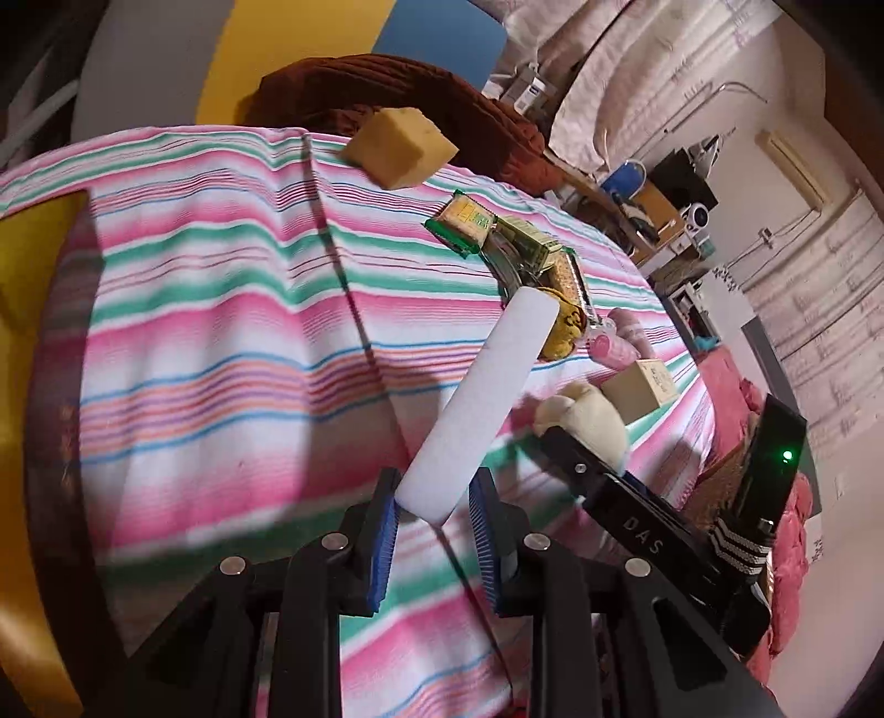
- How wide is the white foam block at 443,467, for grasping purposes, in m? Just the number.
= 0.019
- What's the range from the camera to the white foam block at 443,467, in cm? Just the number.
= 10.4
